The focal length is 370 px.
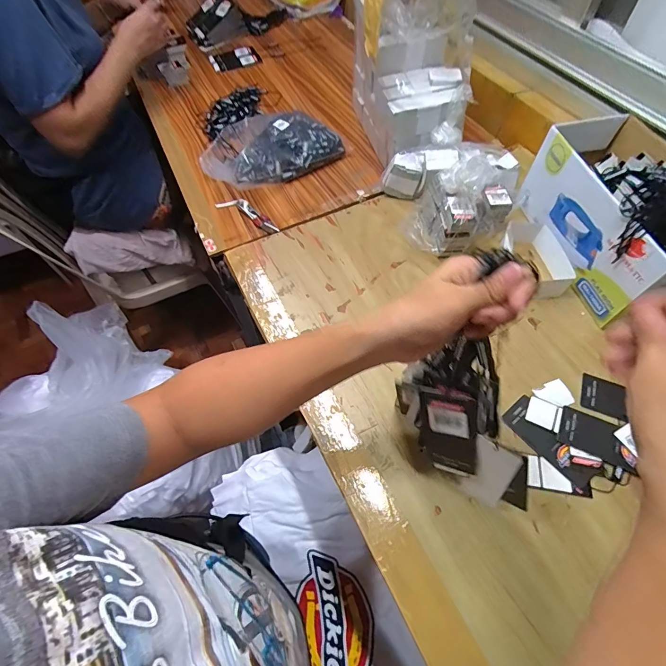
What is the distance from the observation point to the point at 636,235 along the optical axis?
1.439ft

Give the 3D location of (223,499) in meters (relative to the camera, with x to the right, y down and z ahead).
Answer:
(-0.201, 0.307, 0.685)

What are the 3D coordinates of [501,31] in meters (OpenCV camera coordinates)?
(0.252, -0.452, 0.556)

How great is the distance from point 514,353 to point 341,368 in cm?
33.1

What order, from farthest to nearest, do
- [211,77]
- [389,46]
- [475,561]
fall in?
[211,77] > [389,46] > [475,561]

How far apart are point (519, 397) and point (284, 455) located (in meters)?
0.450

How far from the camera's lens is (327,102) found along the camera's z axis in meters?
0.992

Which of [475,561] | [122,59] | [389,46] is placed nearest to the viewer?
[475,561]

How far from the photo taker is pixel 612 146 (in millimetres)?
582

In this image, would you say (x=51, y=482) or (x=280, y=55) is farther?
(x=280, y=55)

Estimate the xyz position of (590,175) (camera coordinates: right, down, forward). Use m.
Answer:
(0.342, -0.209, 0.493)

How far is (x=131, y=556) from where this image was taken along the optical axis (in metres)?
0.221

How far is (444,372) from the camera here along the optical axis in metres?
0.321

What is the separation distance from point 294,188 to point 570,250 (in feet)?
1.566

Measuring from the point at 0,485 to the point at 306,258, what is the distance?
0.466 metres

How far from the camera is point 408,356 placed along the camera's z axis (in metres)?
0.265

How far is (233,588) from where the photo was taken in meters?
0.296

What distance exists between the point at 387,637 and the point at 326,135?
873 millimetres

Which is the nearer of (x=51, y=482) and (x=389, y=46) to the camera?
(x=51, y=482)

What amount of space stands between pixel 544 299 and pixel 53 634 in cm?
60.7

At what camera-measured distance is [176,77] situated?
35.68 inches

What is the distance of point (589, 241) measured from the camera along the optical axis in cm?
50.7
